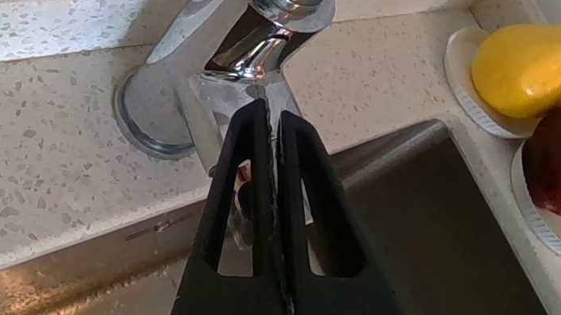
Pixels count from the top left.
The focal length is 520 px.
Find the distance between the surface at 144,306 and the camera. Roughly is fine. roughly 18 in
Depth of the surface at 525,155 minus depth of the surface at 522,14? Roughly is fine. roughly -3 in
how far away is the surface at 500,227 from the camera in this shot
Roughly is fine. roughly 17 in
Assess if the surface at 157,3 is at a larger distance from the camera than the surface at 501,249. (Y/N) N
